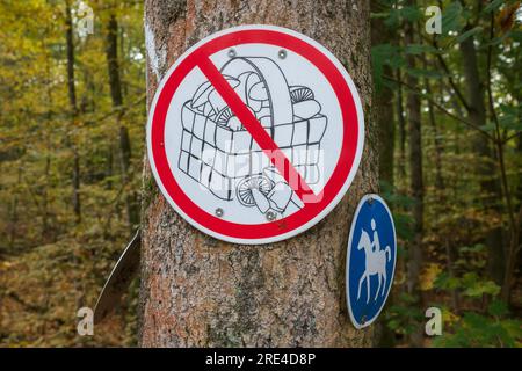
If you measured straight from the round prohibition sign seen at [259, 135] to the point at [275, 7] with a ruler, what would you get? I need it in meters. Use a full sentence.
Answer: The actual distance between the round prohibition sign seen at [259, 135] and the point at [275, 7] is close to 0.25 metres.
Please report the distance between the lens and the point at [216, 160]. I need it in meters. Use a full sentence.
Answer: The camera's distance to the point at [216, 160] comes out to 1.47 metres.
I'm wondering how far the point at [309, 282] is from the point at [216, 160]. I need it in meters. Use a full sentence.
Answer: The distance of the point at [216, 160] from the point at [309, 282] is about 0.28 metres.
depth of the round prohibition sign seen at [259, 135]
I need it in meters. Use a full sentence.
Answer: The camera is separated from the round prohibition sign seen at [259, 135] by 1.45 metres.
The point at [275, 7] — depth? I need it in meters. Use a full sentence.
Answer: The distance from the camera to the point at [275, 7] is 1.49 metres.
